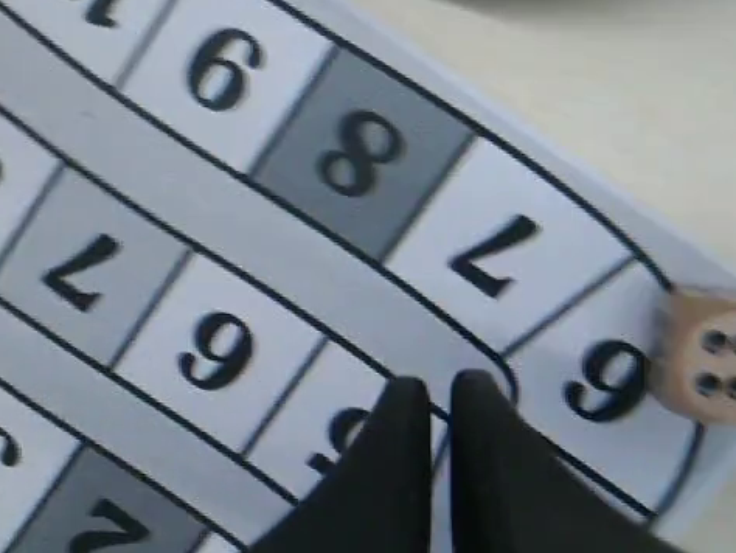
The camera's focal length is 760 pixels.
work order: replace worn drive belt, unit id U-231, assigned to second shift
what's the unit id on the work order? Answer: U-231
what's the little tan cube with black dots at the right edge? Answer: it's a die, partly cut off by the edge of the photo.
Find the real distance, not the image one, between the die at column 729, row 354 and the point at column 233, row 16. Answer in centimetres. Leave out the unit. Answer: 15.3
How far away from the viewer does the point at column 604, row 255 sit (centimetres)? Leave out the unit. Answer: 19.9
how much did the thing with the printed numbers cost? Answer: can't tell from the photo
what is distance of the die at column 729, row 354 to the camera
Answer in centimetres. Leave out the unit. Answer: 16.7
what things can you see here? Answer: a numbered game board, a die, black gripper tips
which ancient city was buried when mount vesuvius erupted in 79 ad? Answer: pompeii was buried by that eruption, along with nearby towns like herculaneum.
